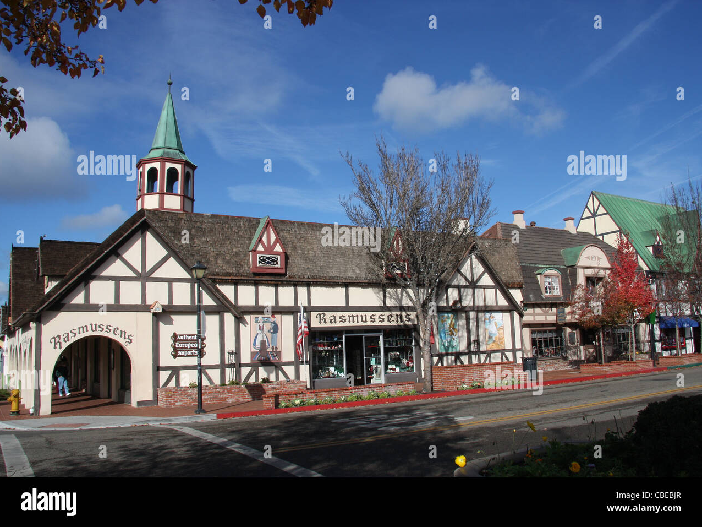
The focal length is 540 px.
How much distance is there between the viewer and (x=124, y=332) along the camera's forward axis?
19578mm

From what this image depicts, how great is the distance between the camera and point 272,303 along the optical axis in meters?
23.0

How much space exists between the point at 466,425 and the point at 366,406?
6945mm

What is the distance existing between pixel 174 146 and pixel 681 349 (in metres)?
39.7

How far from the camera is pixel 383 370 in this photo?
25.5 metres

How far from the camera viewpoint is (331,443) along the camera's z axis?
10.5 meters

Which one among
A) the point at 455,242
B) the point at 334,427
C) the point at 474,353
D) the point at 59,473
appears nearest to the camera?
the point at 59,473

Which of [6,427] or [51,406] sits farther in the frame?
[51,406]

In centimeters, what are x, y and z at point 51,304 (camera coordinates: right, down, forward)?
(-1016, 140, 1827)

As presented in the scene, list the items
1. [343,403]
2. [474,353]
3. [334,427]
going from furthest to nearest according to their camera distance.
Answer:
[474,353], [343,403], [334,427]

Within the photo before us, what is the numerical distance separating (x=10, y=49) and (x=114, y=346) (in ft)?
60.0

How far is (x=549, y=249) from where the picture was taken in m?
35.7

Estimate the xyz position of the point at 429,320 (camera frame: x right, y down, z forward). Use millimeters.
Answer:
(3417, 2467, 23438)

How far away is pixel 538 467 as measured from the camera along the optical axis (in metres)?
6.34

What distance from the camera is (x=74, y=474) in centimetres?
807

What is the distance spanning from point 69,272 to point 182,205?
23.4 ft

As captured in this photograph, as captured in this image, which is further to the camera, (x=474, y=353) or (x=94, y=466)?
(x=474, y=353)

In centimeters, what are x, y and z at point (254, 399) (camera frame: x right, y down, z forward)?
(-376, 532, 2106)

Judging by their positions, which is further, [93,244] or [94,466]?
[93,244]

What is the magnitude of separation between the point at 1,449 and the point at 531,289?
27.8 meters

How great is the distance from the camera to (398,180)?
2237 cm

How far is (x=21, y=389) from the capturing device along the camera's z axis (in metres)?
20.7

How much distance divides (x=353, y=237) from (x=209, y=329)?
8.59 meters
